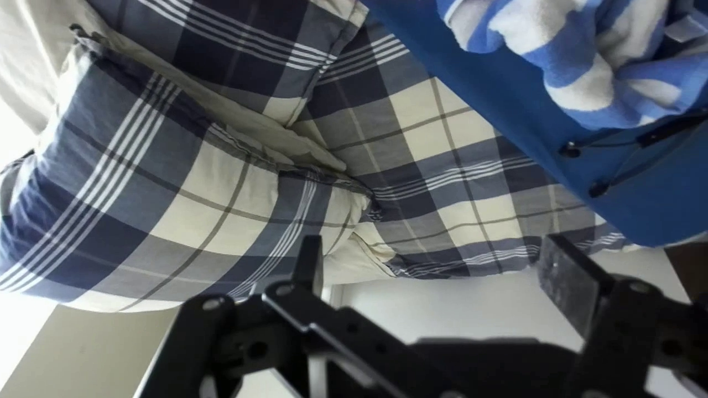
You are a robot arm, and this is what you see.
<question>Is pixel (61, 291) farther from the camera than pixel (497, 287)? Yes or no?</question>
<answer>No.</answer>
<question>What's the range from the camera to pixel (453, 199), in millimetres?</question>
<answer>811 mm.</answer>
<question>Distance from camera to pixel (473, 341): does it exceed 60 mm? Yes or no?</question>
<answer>Yes.</answer>
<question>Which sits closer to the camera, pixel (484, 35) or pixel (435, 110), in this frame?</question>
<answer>Pixel (484, 35).</answer>
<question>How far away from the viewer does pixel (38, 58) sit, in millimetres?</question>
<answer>513 mm.</answer>
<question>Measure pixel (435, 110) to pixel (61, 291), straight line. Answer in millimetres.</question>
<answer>633 mm.</answer>
